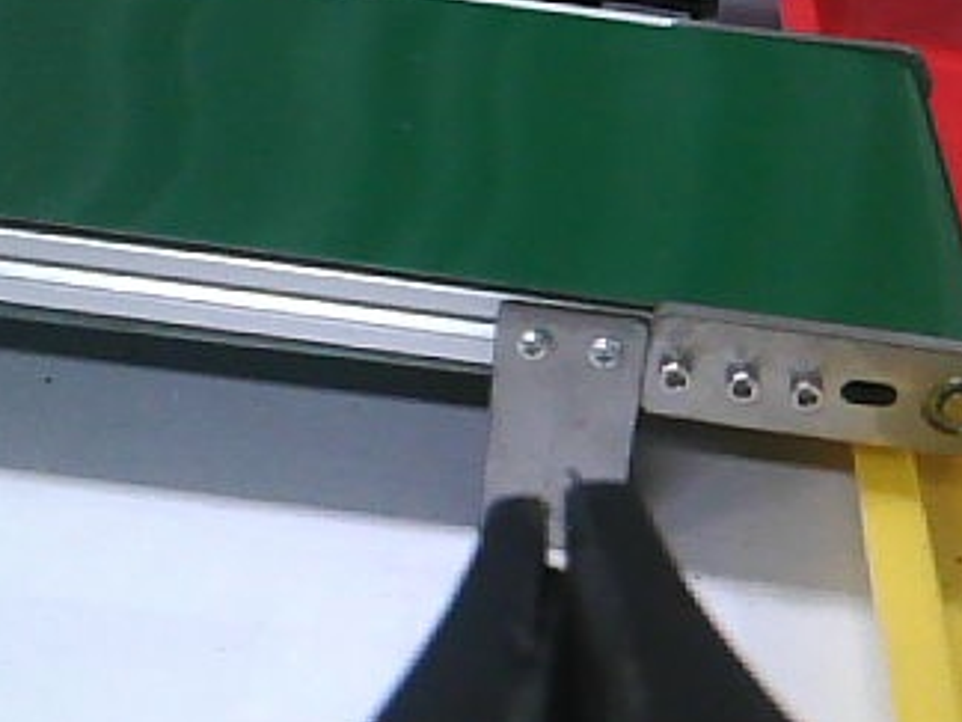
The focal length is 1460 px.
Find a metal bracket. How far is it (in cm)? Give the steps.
Pixel: (568, 366)
Edge pixels: (495, 420), (634, 435)
Size in the image = √((634 - 495)² + (435 - 420)²) = 140 px
Real size ≈ 3.2 cm
Depth = focal length · real size / size in the image = 1460 · 3.2 / 140 = 33.4 cm
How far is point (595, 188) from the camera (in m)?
0.36
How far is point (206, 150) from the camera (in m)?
0.36
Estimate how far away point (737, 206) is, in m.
0.36
